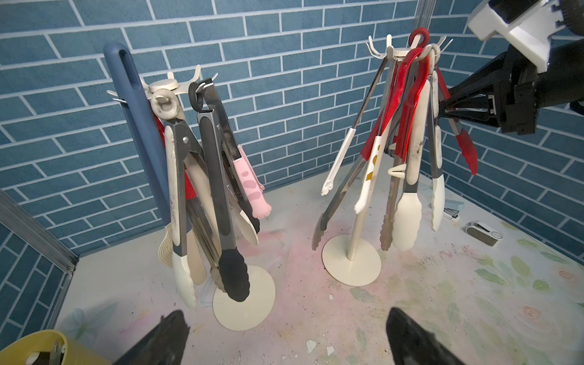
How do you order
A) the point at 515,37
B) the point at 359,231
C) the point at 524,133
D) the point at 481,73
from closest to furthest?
the point at 515,37 < the point at 524,133 < the point at 481,73 < the point at 359,231

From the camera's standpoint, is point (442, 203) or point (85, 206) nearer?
point (442, 203)

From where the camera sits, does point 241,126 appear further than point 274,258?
Yes

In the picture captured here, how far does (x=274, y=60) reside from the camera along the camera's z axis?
553 millimetres

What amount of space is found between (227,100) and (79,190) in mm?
427

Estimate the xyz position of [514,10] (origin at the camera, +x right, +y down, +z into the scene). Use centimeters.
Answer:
(21.0, -15.9, 18.8)

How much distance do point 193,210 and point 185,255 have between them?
5.3 cm

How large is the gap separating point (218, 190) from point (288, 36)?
1.662 feet

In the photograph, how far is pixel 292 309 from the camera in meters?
0.431

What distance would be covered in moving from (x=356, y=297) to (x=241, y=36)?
62.5 cm

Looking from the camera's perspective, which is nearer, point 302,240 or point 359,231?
point 359,231

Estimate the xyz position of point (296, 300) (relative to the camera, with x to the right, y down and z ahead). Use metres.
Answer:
(0.023, 0.213, 0.444)

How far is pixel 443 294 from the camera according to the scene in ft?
1.423

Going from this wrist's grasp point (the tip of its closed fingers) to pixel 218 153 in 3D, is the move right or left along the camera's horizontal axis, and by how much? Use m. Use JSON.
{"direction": "left", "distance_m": 0.068}

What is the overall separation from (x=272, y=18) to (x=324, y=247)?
1.808 ft

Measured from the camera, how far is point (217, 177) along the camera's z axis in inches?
8.43

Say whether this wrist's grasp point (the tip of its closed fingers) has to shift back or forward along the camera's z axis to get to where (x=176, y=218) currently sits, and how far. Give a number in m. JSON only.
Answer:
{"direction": "forward", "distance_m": 0.118}

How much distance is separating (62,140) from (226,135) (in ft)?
1.585

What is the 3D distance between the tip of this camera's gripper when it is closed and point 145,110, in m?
0.189

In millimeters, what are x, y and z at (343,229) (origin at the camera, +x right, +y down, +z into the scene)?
(163, 91, 577)

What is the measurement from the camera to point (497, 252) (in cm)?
49.9

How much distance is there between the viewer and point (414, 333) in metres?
0.074

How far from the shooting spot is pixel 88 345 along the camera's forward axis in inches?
15.96

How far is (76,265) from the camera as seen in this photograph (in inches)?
22.17

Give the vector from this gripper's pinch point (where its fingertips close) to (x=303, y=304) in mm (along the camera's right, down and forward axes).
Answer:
(39, 167, 341)

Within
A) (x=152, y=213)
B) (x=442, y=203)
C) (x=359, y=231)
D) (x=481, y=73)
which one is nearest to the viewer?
(x=481, y=73)

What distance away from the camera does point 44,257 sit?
20.20 inches
